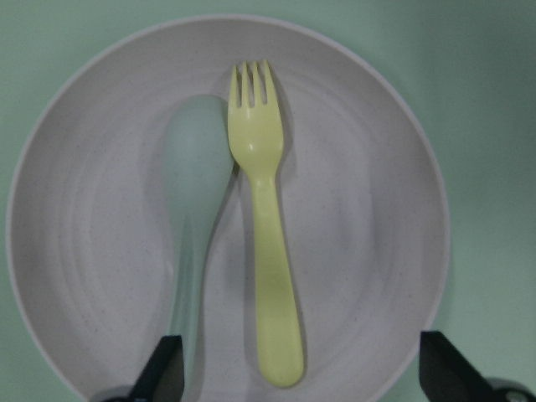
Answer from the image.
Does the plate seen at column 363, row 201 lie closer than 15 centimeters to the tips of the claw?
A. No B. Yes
B.
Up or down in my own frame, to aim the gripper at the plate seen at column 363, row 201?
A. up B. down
A.
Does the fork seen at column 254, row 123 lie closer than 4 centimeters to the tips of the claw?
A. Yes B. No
B.
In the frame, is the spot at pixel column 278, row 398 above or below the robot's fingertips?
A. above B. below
B.
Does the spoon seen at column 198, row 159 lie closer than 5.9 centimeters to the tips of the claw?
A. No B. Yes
A.
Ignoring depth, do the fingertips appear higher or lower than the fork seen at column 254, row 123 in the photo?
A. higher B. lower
B.
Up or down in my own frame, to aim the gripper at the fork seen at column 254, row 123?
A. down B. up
B.
